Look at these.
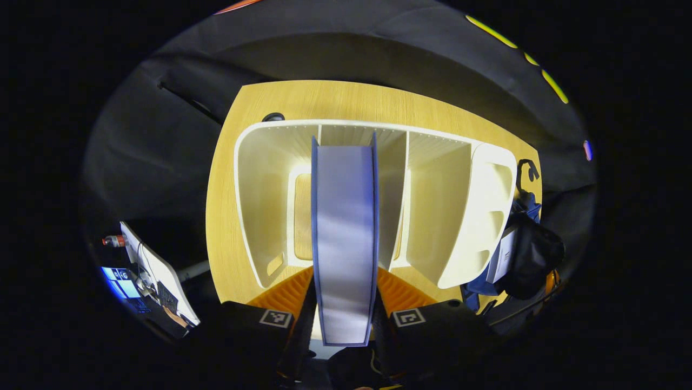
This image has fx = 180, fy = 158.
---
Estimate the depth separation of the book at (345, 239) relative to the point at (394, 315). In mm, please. 35 mm
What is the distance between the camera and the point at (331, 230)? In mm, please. 97 mm
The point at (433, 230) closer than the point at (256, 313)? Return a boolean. false
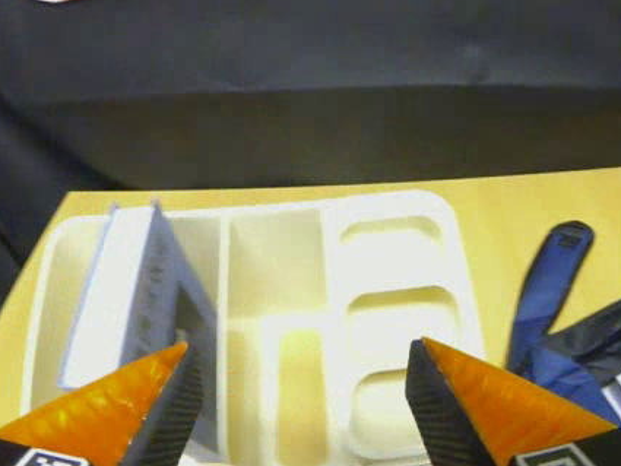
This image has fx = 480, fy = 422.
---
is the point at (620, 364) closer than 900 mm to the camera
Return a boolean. true
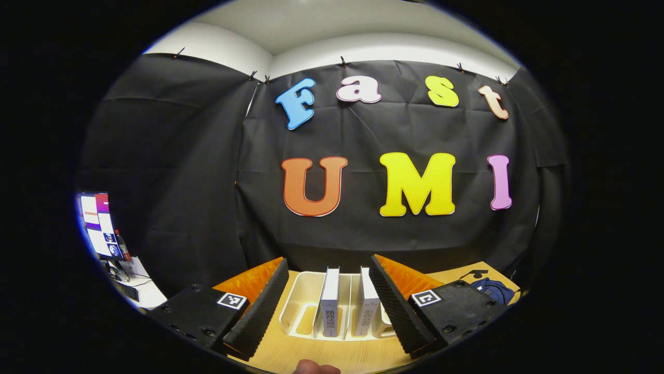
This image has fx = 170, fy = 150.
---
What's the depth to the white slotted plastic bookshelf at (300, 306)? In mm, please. 377 mm
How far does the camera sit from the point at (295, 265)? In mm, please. 702 mm
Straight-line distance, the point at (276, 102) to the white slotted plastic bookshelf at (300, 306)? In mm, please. 1110 mm
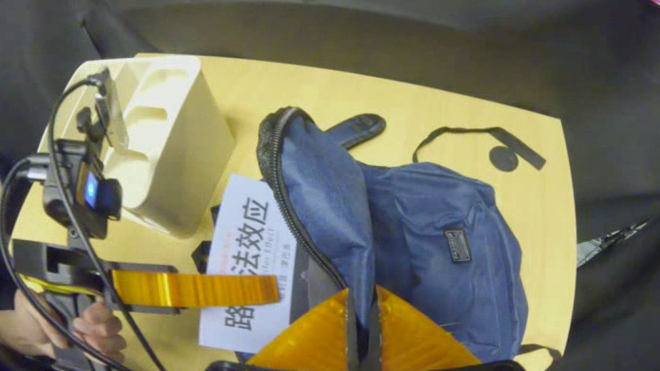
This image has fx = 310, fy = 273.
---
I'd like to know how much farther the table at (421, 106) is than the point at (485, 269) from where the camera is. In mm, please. 233 mm
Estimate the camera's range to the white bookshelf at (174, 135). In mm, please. 377 mm
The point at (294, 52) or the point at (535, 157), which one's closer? the point at (535, 157)
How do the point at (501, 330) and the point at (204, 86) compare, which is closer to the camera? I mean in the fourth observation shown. the point at (501, 330)
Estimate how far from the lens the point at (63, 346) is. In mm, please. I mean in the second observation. 354 mm
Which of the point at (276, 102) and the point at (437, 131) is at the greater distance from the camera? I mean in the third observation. the point at (276, 102)
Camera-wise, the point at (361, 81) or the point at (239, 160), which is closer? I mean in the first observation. the point at (239, 160)
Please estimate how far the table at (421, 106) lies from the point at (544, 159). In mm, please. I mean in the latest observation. 263 mm
